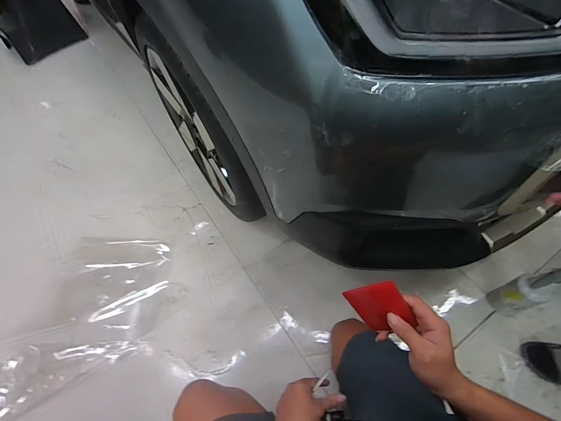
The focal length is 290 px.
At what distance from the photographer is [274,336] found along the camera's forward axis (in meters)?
0.916

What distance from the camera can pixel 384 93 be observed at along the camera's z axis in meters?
0.351

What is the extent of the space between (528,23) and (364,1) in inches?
7.46

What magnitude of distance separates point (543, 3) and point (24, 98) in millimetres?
2331

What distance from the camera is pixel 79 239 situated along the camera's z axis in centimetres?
117.5

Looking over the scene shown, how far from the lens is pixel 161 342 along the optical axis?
0.923m

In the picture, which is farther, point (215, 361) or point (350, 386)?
point (215, 361)

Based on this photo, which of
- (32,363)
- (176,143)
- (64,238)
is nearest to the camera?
(32,363)

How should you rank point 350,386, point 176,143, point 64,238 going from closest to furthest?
point 350,386
point 64,238
point 176,143

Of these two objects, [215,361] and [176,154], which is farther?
[176,154]

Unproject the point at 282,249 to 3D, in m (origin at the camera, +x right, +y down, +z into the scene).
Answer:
(0.006, 0.151, 1.102)

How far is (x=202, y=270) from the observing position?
1057 millimetres

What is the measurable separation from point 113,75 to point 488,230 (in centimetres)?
202.7

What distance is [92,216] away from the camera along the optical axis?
1250 millimetres

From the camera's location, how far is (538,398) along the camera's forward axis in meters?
0.796

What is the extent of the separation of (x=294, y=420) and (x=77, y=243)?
1.107 m

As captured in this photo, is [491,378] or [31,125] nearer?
[491,378]

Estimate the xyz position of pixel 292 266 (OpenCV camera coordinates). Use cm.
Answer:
(4.2, 20.7, 105.6)

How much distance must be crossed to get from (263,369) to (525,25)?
0.940 m

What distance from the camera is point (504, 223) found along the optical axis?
2.311 ft

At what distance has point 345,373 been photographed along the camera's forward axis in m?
0.677

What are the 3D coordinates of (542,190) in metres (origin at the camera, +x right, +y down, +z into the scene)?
(0.448, -0.034, 0.494)

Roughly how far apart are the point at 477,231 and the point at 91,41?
8.251 feet
